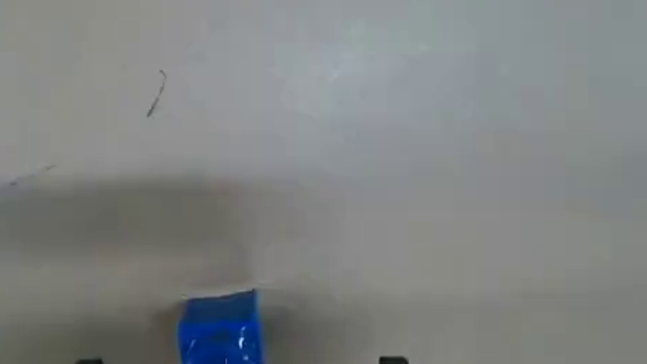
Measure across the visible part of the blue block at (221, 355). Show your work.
Real size ≈ 3.0 cm
Edge pixels: (181, 359), (263, 351)
Size in the image = sqrt((263 - 181)^2 + (359 - 351)^2) = 82 px
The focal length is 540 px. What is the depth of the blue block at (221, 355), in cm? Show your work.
Depth = focal length * real size / size in the image = 540 * 3.0 / 82 = 19.8 cm
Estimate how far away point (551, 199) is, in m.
0.239
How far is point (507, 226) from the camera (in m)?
0.239
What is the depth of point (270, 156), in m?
0.232
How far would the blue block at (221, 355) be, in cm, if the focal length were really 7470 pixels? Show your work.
Depth = focal length * real size / size in the image = 7470 * 3.0 / 82 = 273.3 cm
